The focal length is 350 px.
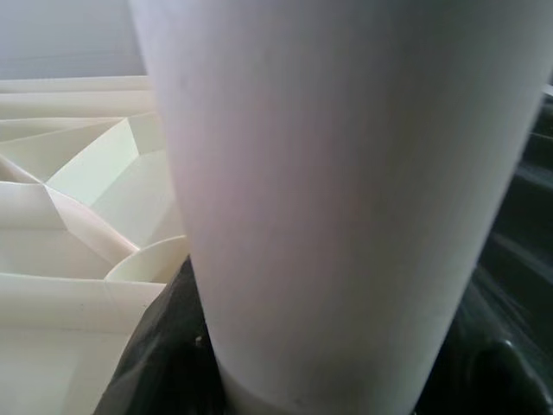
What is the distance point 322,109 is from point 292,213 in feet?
0.05

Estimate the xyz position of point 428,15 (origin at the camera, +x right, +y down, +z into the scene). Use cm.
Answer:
(1.7, -2.1, 3.9)

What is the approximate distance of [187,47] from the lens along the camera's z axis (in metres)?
0.05

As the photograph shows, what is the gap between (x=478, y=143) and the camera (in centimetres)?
4.8

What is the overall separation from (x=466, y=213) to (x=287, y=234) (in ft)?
0.09

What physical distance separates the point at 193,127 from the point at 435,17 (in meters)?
0.03

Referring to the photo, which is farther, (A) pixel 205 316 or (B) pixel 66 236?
(B) pixel 66 236

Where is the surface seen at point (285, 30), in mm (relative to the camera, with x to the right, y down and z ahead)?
(1, -20, 41)

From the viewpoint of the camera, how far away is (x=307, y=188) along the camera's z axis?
5.0 centimetres

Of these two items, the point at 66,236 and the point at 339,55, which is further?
the point at 66,236

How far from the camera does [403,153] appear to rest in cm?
4.6

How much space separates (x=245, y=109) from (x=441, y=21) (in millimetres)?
25

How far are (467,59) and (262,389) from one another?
56 mm

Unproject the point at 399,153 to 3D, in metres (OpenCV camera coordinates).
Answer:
(0.016, -0.007, 0.046)

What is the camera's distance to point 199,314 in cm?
6.1

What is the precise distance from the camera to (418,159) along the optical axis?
0.05 metres

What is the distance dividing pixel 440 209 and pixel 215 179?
3.4 cm

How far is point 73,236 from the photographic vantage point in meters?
0.21

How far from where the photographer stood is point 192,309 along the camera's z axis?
62mm

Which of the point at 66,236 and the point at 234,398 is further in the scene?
the point at 66,236

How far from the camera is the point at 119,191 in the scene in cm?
23.1
